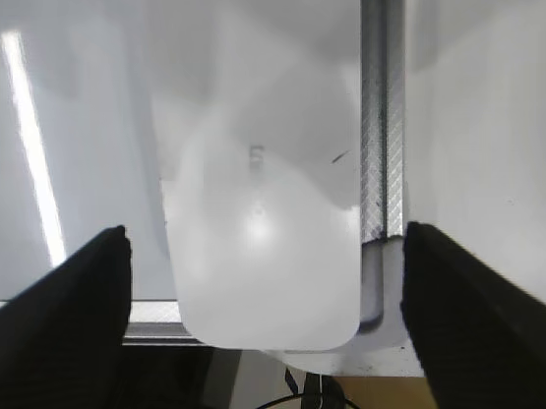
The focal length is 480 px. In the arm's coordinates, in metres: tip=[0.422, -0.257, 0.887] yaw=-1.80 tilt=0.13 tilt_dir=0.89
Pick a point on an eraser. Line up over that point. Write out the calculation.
Eraser: at (259, 144)
Spot straight below the gripper: (274, 200)
Offset right in the picture ≈ -0.004 m
Offset up in the picture ≈ 0.018 m
Picture right, in the arm's axes = (cos(yaw), sin(yaw)) = (cos(-1.80), sin(-1.80)) = (-0.227, -0.974)
Picture up, in the arm's axes = (-sin(yaw), cos(yaw)) = (0.974, -0.227)
Move = offset right × picture right + offset up × picture up = -0.004 × (-0.227, -0.974) + 0.018 × (0.974, -0.227) = (0.018, 0.000) m
Target = tip + move = (0.422, -0.257) + (0.018, 0.000) = (0.440, -0.257) m
Length of the move = √(0.018² + 0.000²) = 0.018 m
Lined up before the move (within 0.02 m)? 0.018 < 0.02, so yes
